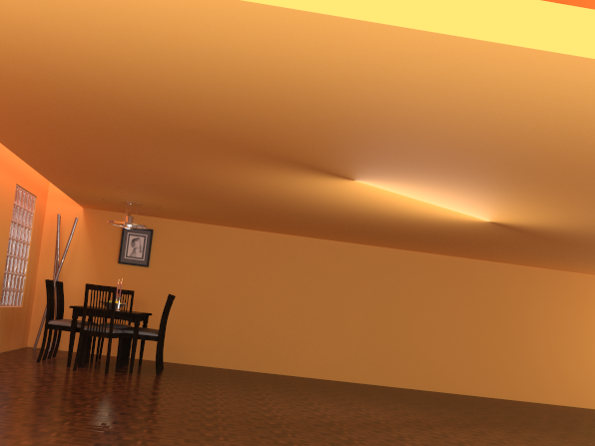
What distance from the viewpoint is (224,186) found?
7290mm

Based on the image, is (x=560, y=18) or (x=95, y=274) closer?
(x=560, y=18)

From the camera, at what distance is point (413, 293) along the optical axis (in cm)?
1099

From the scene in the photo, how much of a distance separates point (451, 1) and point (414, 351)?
27.3 ft

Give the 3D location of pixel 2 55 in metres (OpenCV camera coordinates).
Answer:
(-1.30, -0.73, 4.01)

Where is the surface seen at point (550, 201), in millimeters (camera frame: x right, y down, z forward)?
(1727, -150, 6005)

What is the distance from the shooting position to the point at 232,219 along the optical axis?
32.3ft

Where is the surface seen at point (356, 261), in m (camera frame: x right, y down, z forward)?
(0.74, 0.48, 10.96)

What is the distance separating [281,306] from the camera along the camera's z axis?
35.5 feet

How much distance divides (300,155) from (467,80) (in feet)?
6.98

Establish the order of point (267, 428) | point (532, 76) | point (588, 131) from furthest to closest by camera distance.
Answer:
point (267, 428)
point (588, 131)
point (532, 76)

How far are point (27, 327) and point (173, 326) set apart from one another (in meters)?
1.67

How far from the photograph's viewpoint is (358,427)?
6158mm

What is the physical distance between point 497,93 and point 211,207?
561 centimetres

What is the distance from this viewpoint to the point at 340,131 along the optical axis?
4.66 metres

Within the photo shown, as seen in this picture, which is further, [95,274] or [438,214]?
[95,274]

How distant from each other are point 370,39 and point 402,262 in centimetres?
804

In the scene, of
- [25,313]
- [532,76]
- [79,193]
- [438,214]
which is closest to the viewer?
[532,76]

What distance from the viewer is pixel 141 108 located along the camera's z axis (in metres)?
4.73

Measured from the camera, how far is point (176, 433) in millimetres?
4890

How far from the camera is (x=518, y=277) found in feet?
36.6

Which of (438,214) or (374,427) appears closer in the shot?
(374,427)

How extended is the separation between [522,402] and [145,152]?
6.61 meters
